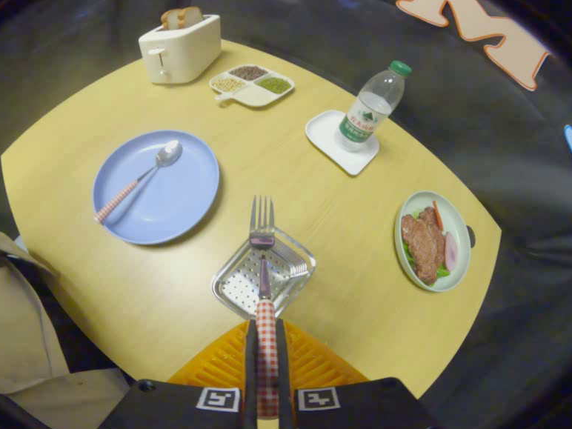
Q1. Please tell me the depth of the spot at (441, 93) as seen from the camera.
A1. Its depth is about 419 mm.

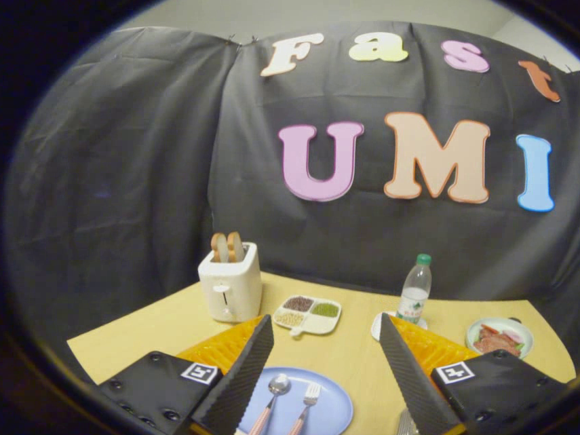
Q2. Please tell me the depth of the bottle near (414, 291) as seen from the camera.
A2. Its depth is about 389 mm.

